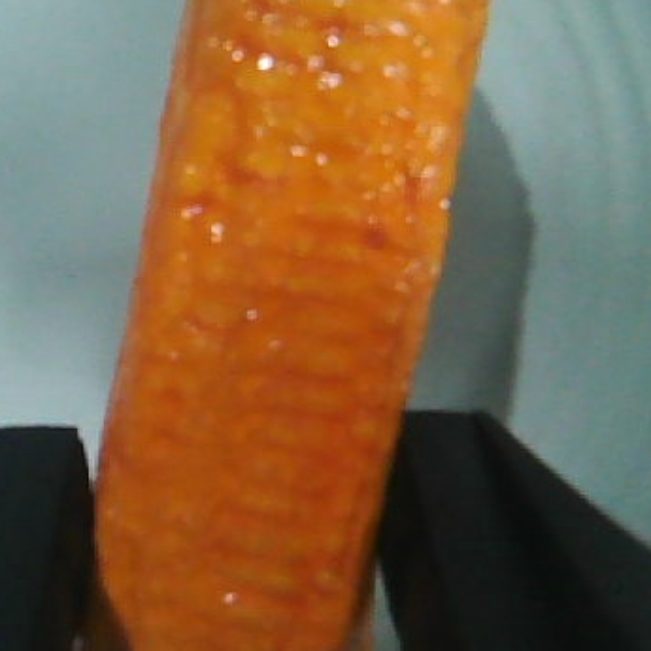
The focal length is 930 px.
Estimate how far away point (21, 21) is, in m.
0.182
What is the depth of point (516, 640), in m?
0.087
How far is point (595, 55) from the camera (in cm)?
15.3
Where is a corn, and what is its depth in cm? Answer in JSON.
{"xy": [327, 53], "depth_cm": 10.1}
